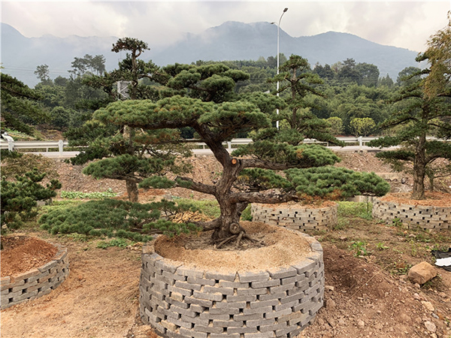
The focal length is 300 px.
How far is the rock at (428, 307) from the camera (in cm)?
454.3
